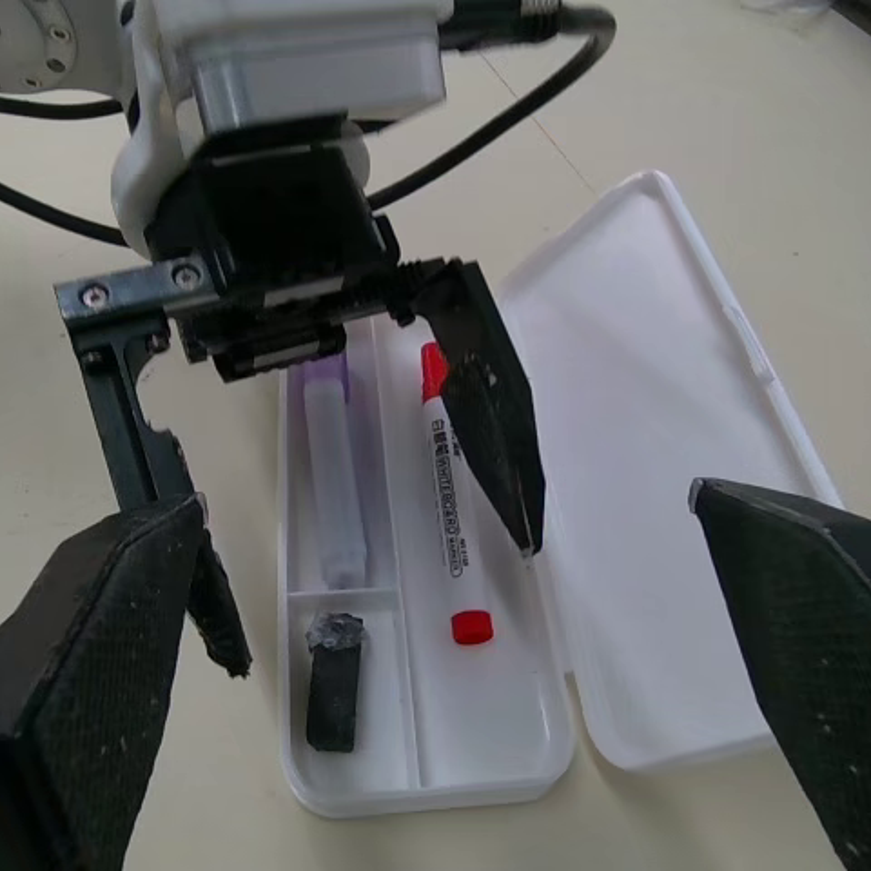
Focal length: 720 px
Relative to the camera, the small black stub sits at a depth of 22 cm.
From the lens, the lavender marker at (x=332, y=476) is about 26 cm away.
End to end, the small black stub spans about 4 cm.
A straight line from the red marker at (x=443, y=492) to the small black stub would be 9 cm long.
